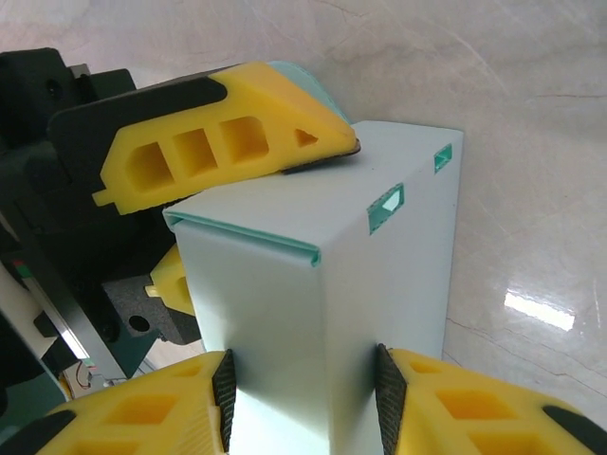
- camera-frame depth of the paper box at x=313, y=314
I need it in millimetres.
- It's 69 mm away.
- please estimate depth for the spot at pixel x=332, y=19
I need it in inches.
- Roughly 5.9 in.
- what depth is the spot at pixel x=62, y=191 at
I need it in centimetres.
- The camera is 8.8 cm from the spot at pixel x=62, y=191.
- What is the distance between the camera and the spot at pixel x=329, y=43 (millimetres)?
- Roughly 154 mm from the viewpoint.
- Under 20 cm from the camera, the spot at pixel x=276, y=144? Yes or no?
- yes
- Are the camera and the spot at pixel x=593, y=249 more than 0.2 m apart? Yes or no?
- no
